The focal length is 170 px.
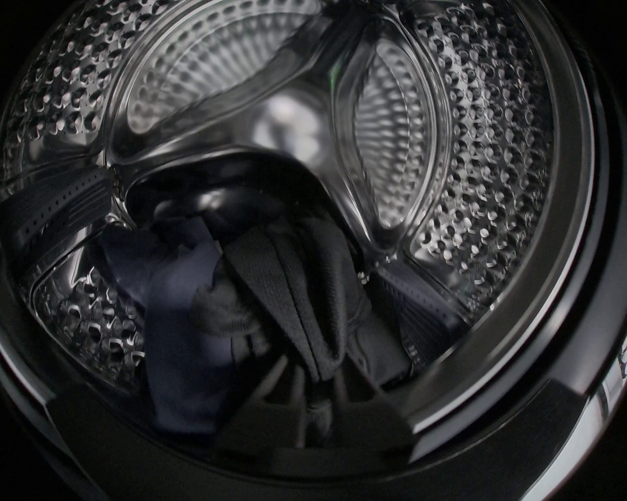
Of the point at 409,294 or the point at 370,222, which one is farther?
the point at 370,222

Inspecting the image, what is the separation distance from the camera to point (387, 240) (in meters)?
0.28

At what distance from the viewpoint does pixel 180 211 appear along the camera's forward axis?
0.18m

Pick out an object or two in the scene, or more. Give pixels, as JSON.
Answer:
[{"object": "black garment", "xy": [307, 294]}, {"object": "drum", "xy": [483, 163]}]

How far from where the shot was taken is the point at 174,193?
0.17 metres

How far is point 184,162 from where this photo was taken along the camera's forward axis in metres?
0.15

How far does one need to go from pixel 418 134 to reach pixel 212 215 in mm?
308

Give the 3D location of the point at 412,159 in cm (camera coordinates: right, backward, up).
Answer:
(14.8, -21.2, 13.5)

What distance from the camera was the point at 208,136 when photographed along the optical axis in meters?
0.14

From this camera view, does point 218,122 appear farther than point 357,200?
No

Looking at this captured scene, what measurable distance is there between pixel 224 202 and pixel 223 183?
0.080 ft

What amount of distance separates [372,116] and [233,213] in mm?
212

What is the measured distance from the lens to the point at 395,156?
0.21 meters

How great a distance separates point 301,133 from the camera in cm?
15.6

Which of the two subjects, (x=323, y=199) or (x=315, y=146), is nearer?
(x=315, y=146)

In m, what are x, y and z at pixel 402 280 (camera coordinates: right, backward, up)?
(0.123, -0.217, -0.042)

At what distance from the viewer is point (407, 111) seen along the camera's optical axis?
6.93 inches

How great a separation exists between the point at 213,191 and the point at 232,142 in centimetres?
6.6
